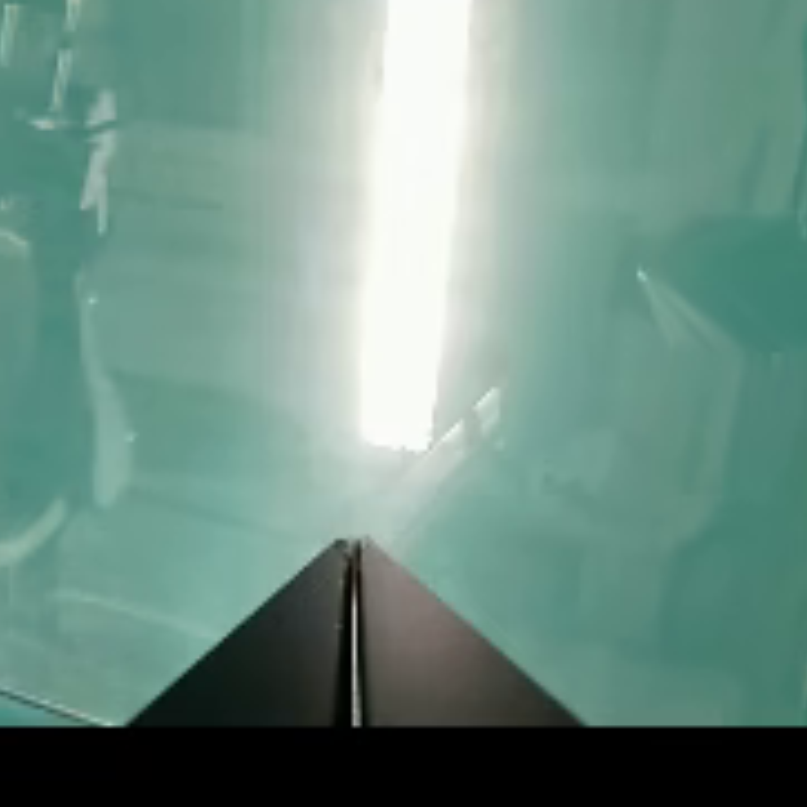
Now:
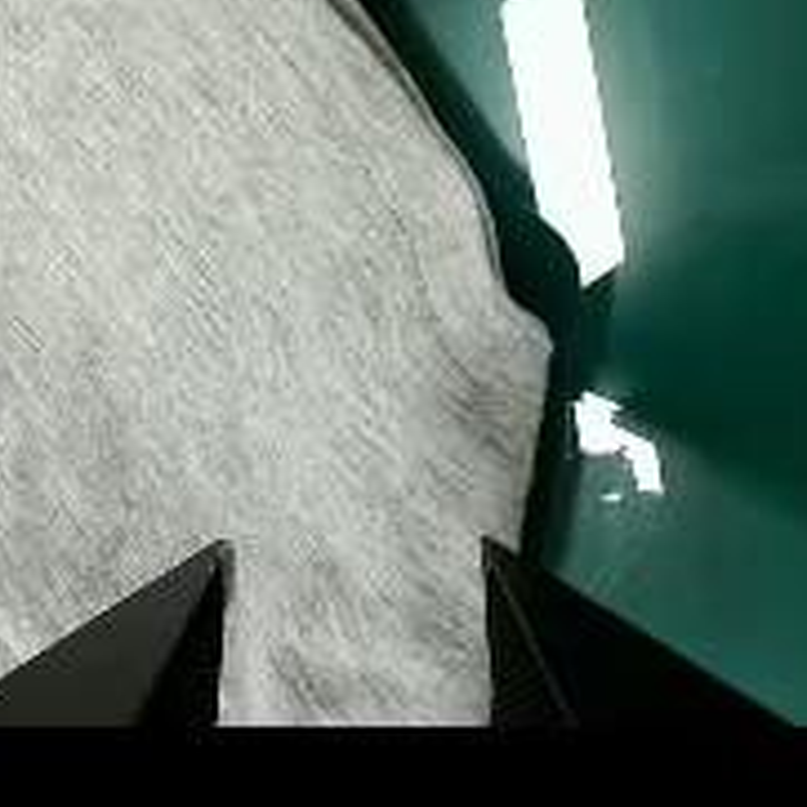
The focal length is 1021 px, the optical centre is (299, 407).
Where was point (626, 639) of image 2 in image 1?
on the gripper
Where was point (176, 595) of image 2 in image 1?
on the gripper
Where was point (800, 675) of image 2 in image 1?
out of view
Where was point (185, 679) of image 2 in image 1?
on the gripper
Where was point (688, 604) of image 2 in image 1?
out of view
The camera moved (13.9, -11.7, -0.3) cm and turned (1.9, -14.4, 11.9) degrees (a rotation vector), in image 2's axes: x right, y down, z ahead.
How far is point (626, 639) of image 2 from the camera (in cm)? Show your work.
Same point in image 1: it moves with the camera, so can't triangulate
Estimated depth ≈ 13.0 cm
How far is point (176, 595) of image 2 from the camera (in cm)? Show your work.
Same point in image 1: it moves with the camera, so can't triangulate
Estimated depth ≈ 14.2 cm
